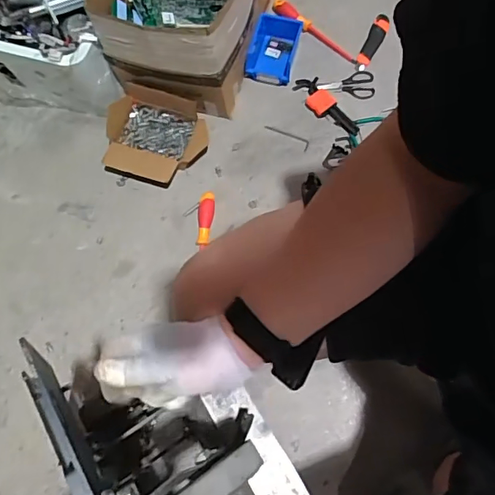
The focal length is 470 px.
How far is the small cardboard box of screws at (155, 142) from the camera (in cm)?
99.1
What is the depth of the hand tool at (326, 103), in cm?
104.1
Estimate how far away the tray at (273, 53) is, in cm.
107.2
